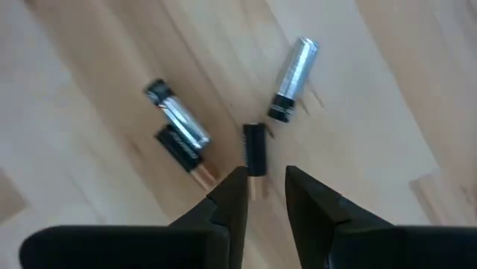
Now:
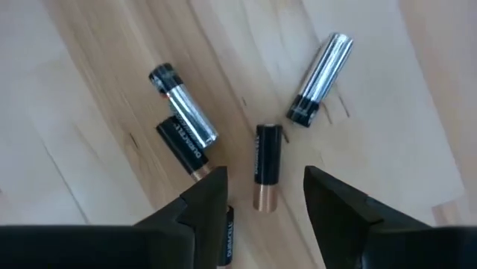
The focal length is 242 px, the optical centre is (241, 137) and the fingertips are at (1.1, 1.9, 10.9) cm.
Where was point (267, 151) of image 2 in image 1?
[255, 147]
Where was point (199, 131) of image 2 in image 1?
[193, 135]
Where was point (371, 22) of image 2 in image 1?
[334, 24]
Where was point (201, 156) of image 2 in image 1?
[198, 157]
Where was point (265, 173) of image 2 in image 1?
[254, 167]
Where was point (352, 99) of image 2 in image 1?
[325, 93]
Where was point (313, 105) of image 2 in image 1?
[291, 103]
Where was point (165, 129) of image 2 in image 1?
[164, 136]
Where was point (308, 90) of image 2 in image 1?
[284, 89]
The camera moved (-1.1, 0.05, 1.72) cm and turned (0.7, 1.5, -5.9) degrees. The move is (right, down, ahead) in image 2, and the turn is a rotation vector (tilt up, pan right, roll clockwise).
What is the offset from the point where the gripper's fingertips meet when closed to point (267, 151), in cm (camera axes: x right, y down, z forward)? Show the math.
In image 1: (255, 147)
Lens distortion: small
Without the rotation = (255, 147) rotated by (-0.7, -1.5, 5.9) degrees = (247, 151)
Disparity in x = 247 − 267 = -20 px
Pixels from centre = 247 − 241 = 6 px
Depth = (focal length × move right − pixels from centre × move ahead) ÷ disparity = (242 × (-1.1) − 6 × 1.72) ÷ (-20) = (-266.2 − 10.32) ÷ (-20) = -276.52 ÷ (-20) = 13.8 cm
Right of the camera = (x − centre x) × depth ÷ focal length = (267 − 241) × 13.8 ÷ 242 = 1.5 cm
Down from the camera = (y − centre y) × depth ÷ focal length = (151 − 137) × 13.8 ÷ 242 = 0.8 cm
From the fingertips = (right, down, depth) − fingertips = (1.5, 0.8, 13.8) − (1.1, 1.9, 10.9) = (0.4, -1.1, 2.9) cm
Is that point where the fingertips would close? no
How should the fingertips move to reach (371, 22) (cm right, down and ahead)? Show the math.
In image 1: (334, 24)
Lens distortion: small
Without the rotation = (334, 24) rotated by (-0.7, -1.5, 5.9) degrees = (337, 38)
Disparity in x = 337 − 371 = -34 px
Pixels from centre = 337 − 241 = 96 px
Depth = (focal length × move right − pixels from centre × move ahead) ÷ disparity = (242 × (-1.1) − 96 × 1.72) ÷ (-34) = (-266.2 − 165.12) ÷ (-34) = -431.32 ÷ (-34) = 12.7 cm
Right of the camera = (x − centre x) × depth ÷ focal length = (371 − 241) × 12.7 ÷ 242 = 6.8 cm
Down from the camera = (y − centre y) × depth ÷ focal length = (22 − 137) × 12.7 ÷ 242 = -6.0 cm
From the fingertips = (right, down, depth) − fingertips = (6.8, -6.0, 12.7) − (1.1, 1.9, 10.9) = (5.7, -7.9, 1.8) cm
Is that point where the fingertips would close? no
